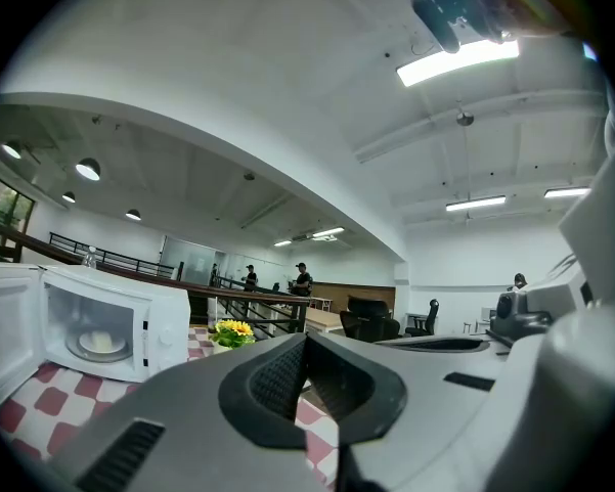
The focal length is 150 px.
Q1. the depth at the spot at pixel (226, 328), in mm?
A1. about 491 millimeters

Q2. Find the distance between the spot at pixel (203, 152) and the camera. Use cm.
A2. about 217.2 centimeters

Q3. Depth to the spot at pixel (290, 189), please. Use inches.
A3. about 64.8 inches

